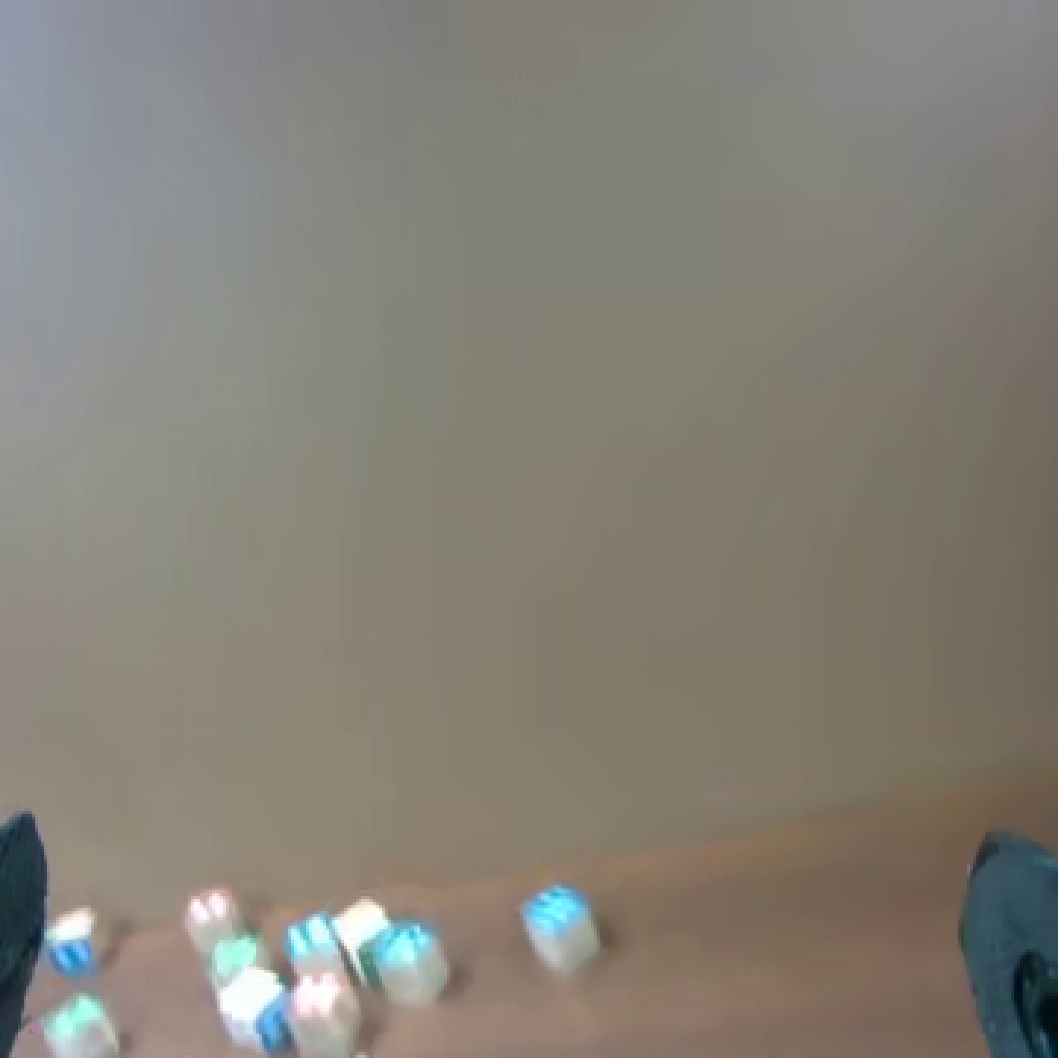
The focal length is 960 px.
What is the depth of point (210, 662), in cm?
70.5
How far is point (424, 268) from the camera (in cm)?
60.9
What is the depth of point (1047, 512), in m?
0.586
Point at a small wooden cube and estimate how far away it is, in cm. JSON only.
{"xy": [556, 915], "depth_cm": 57.6}
